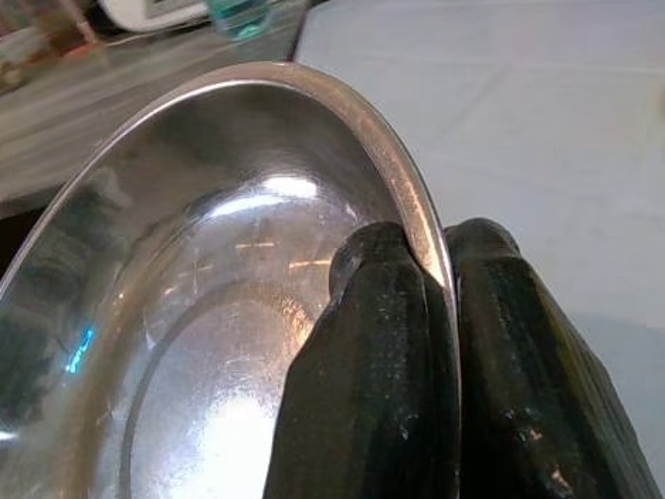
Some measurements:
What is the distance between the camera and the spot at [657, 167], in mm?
About 215 millimetres.

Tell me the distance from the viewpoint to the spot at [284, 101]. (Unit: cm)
It's roughly 13.2 centimetres from the lens.

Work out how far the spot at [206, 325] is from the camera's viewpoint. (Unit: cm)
It's about 17.1 centimetres away.

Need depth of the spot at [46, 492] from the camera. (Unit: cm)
I'd say 17.7 centimetres.

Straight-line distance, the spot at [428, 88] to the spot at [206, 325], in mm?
Looks like 245 millimetres.

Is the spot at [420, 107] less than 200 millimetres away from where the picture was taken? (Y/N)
N.

